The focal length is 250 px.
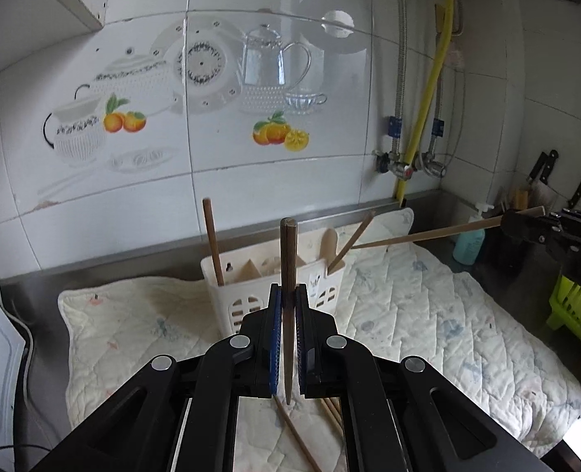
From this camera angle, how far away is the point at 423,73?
44.1 centimetres

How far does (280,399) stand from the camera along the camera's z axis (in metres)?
0.281

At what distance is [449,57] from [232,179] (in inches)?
23.63

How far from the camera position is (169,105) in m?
0.292

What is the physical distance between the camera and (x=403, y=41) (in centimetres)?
33.0

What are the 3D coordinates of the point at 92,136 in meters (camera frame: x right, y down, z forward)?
(-0.279, -0.137, 0.257)

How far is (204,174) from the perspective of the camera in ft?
1.204

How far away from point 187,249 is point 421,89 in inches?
23.46

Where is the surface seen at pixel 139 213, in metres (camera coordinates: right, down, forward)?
(-0.236, -0.033, 0.346)

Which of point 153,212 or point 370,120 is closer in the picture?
point 153,212

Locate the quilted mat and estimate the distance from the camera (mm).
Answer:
(431, 310), 407 mm

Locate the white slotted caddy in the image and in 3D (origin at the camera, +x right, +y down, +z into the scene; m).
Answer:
(247,298), at (-0.050, 0.074, 0.288)

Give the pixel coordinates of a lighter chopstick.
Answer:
[431, 234]

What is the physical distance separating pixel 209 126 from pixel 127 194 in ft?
0.533

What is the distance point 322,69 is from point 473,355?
1.781 ft

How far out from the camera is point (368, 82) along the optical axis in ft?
1.322

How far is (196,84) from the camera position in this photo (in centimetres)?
29.4

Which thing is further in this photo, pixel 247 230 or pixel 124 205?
pixel 247 230

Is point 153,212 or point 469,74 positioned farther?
point 469,74

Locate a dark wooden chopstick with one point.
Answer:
(288, 258)

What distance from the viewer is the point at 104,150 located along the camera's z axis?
27.6cm
